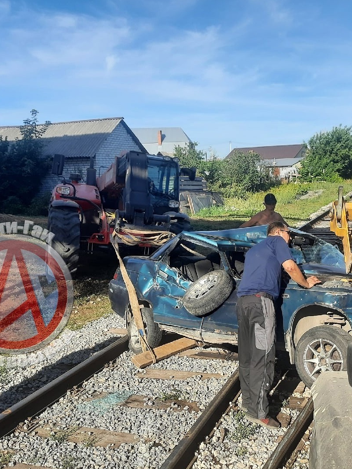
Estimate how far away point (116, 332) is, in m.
7.359
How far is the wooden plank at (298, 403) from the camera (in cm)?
503.9
